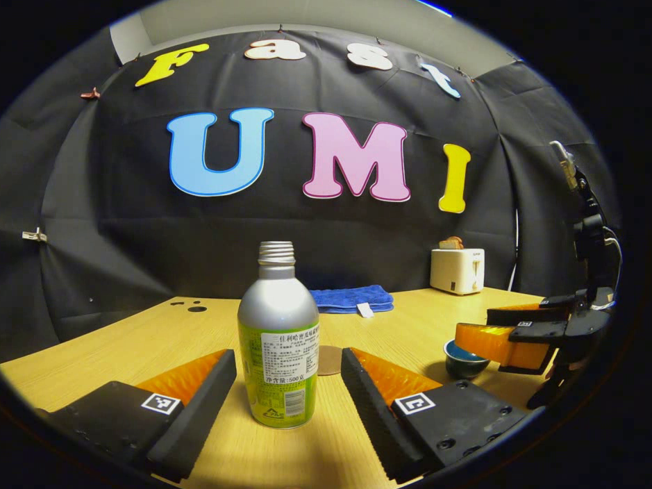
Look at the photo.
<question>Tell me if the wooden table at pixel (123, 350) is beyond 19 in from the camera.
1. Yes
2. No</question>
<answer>2. No</answer>
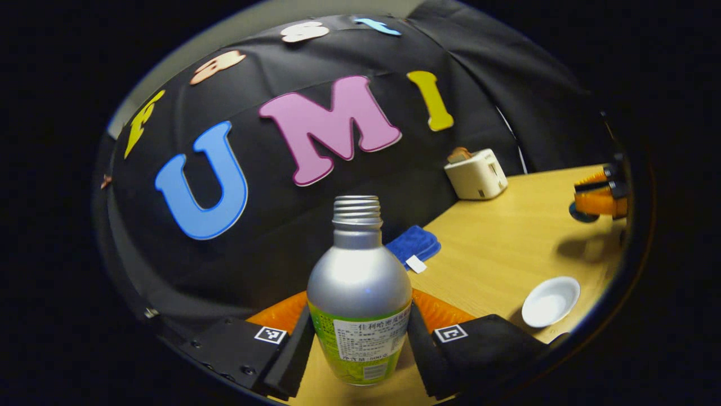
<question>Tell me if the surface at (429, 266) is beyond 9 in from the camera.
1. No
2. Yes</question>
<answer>2. Yes</answer>
